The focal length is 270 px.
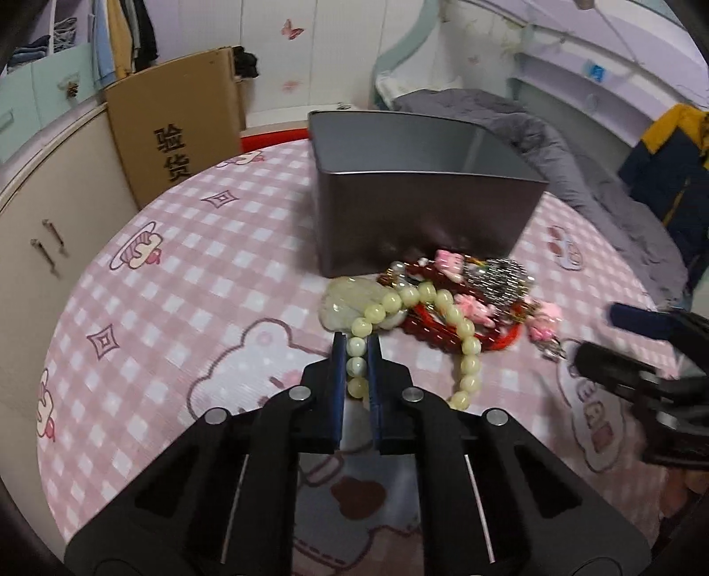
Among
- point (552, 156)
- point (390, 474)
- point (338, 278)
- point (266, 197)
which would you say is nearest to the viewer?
point (390, 474)

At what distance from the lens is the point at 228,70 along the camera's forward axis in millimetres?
661

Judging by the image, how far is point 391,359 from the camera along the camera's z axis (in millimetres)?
129

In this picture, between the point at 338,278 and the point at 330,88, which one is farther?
the point at 330,88

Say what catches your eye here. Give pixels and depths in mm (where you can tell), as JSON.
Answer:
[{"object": "cardboard box", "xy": [177, 133], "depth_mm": 681}, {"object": "pale yellow-green bead bracelet", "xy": [448, 310]}, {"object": "open dark grey box", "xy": [421, 200], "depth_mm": 127}, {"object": "pale jade pendant", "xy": [350, 301], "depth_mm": 138}]

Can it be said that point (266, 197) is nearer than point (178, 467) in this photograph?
No

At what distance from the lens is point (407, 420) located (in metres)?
0.071

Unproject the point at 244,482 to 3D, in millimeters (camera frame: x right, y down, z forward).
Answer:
(-25, 46, 44)

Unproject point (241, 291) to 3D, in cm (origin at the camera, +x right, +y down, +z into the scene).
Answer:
(-6.5, 1.0, 14.6)

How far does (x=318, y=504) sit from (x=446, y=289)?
12.8 cm

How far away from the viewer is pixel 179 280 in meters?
0.146

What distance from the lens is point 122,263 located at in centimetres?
14.9

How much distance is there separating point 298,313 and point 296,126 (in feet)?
4.254

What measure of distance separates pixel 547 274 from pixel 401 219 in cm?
13.6

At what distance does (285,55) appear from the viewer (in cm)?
110.0

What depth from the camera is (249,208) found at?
194mm

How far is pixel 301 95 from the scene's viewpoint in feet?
4.337

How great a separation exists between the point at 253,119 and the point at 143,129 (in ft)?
2.294
